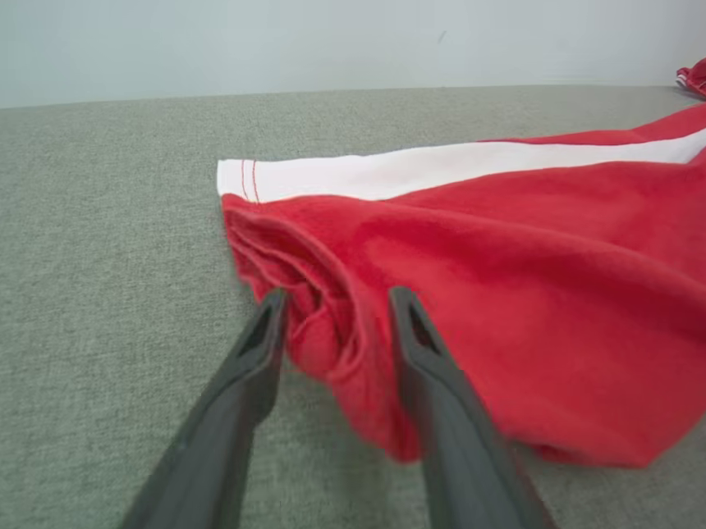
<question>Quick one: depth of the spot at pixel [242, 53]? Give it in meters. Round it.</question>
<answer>0.43 m</answer>
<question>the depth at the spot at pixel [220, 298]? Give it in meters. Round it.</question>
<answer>0.15 m</answer>
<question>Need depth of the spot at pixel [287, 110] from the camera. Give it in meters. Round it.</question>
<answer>0.28 m</answer>
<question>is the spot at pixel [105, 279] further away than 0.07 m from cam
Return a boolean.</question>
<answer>true</answer>
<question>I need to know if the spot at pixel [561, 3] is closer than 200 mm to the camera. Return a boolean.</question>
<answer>false</answer>
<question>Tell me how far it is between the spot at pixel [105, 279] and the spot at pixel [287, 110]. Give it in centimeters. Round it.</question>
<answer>18 cm</answer>
